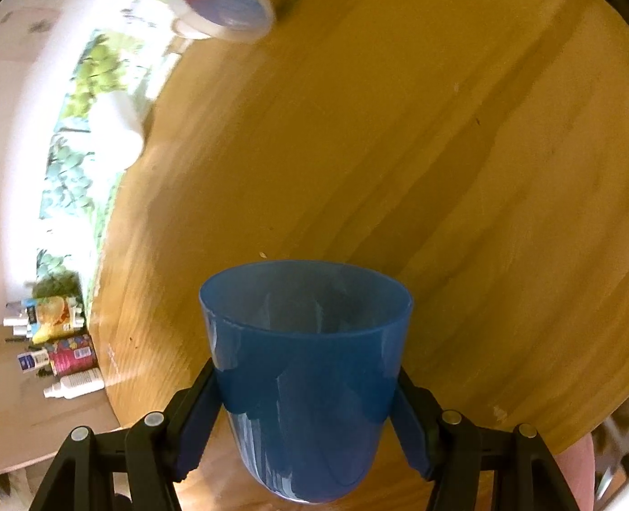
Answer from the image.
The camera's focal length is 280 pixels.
For the log: distance between the spot at pixel (x=285, y=126) and the blue plastic cup at (x=307, y=377)?
a. 5.8 inches
b. 57.8 inches
c. 26.8 inches
d. 12.4 inches
a

Distance from camera to the blue plastic cup at (x=307, y=377): does it exceed 1.4 inches?
a. No
b. Yes
b

Check whether the distance from the camera to the spot at pixel (x=448, y=451) exceeds 4 inches.
a. No
b. Yes
a

